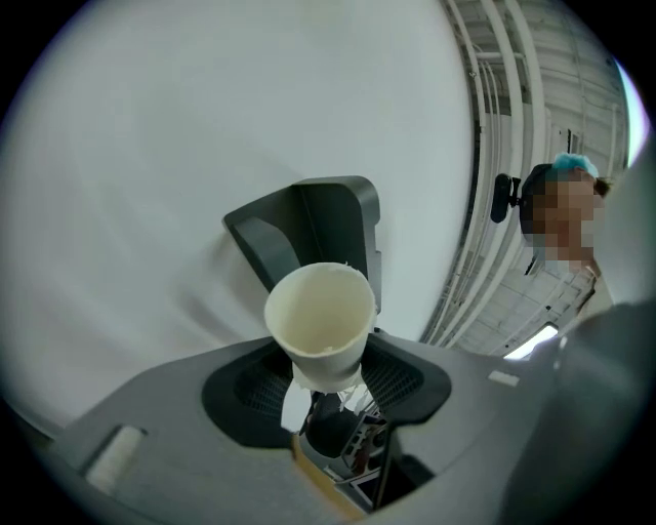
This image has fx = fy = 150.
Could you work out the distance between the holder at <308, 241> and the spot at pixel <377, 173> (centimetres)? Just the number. 18
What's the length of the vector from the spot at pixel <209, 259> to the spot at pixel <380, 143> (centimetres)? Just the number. 31
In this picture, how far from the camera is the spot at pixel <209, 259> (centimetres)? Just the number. 14
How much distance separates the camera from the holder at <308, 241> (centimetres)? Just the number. 18
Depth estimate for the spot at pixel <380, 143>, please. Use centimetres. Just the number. 22
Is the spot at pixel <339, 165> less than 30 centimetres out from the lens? yes
